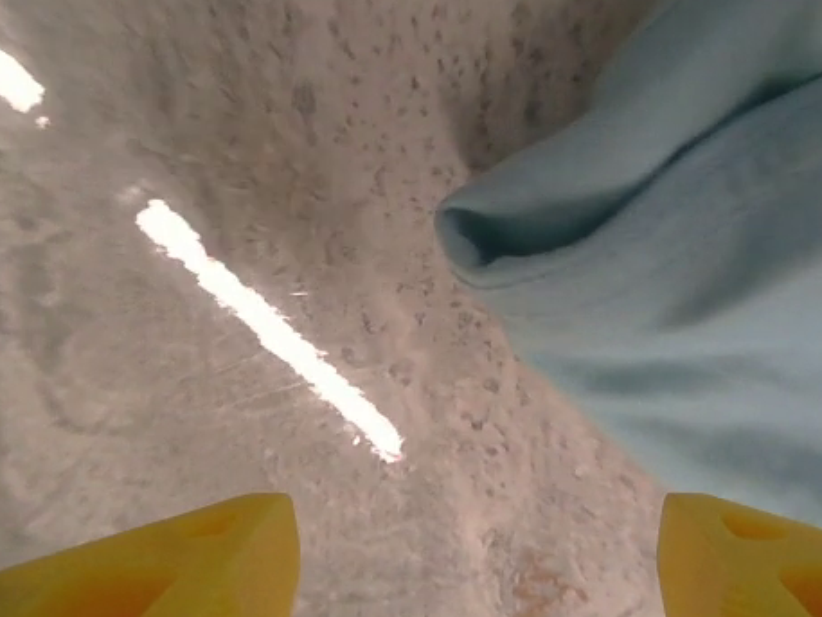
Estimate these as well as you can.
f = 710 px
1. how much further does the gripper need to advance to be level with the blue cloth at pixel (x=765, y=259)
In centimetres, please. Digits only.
3.0
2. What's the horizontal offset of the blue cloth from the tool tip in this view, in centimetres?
4.4 to the right
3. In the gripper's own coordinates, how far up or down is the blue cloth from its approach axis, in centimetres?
2.6 up
